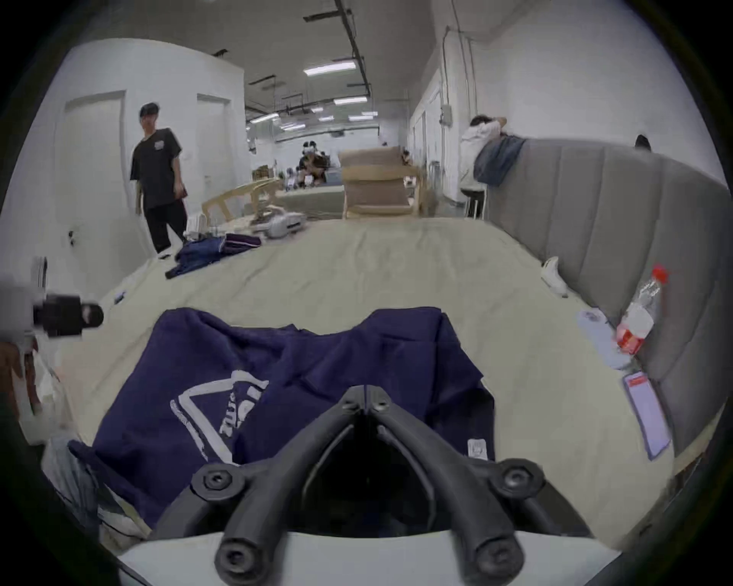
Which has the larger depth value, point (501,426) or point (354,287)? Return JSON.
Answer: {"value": "point (354,287)"}
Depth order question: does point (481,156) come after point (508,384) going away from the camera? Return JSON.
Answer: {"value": true}
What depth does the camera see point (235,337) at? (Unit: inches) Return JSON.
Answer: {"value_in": 11.6}
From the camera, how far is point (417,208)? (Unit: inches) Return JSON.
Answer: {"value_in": 52.8}
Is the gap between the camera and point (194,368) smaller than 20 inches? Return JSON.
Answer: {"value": true}
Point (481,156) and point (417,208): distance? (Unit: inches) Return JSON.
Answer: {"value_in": 27.8}
